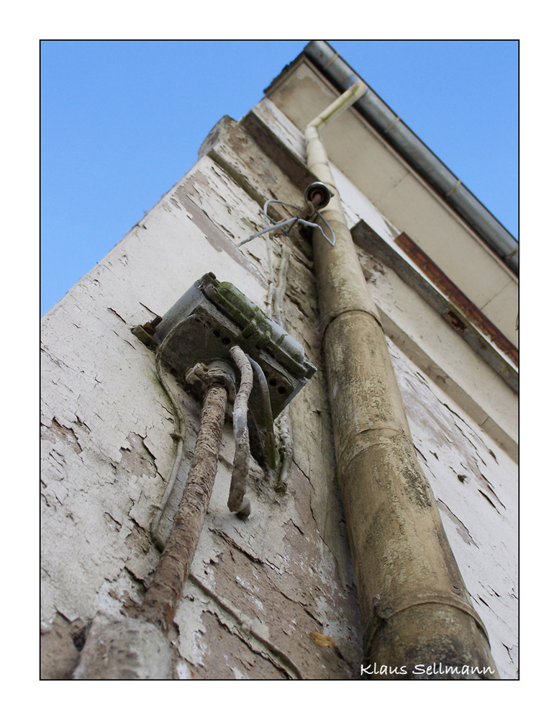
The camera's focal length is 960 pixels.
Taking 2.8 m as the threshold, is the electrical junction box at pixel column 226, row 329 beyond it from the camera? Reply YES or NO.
NO
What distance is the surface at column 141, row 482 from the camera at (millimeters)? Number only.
1093
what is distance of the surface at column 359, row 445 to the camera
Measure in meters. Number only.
1.319
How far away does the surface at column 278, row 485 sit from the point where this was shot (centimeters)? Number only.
127.3
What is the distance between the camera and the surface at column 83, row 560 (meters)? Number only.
0.973
